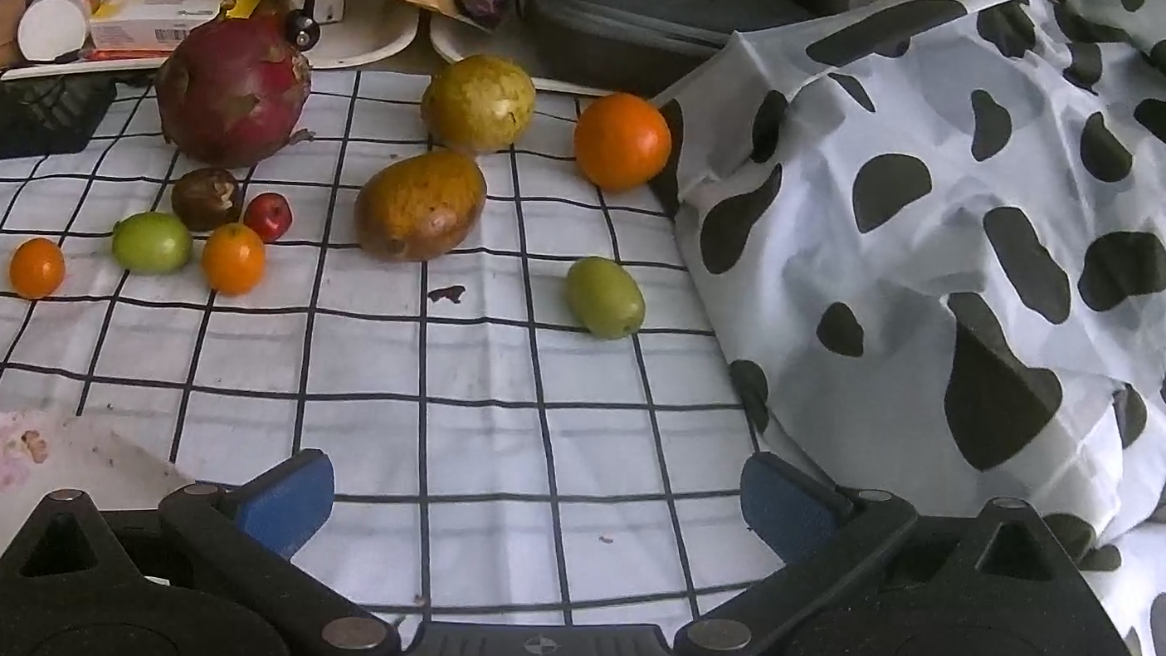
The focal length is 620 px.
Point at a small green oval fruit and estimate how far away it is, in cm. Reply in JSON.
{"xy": [604, 295], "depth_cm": 25.8}
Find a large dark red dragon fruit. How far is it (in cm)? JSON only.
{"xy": [231, 93], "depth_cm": 24.3}
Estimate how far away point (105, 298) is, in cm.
22.4
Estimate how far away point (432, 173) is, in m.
0.26
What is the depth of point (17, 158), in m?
0.26
